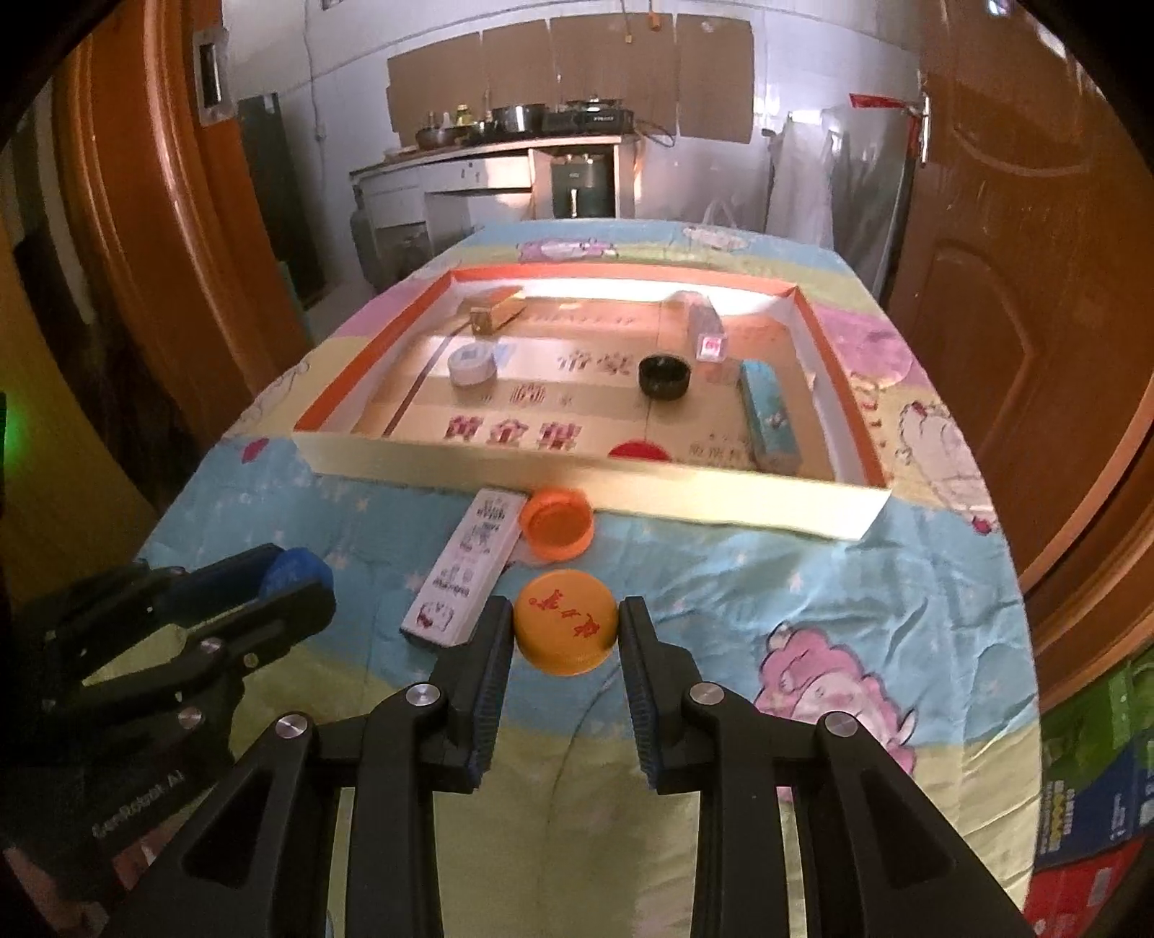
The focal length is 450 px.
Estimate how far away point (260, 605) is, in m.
0.109
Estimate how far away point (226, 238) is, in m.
0.226
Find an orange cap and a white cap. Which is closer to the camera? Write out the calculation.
Orange cap: at (567, 613), depth ≈ 11.9 cm
White cap: at (470, 366), depth ≈ 25.9 cm
Comparison: 11.9 < 25.9
Closer: orange cap
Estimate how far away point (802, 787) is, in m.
0.061
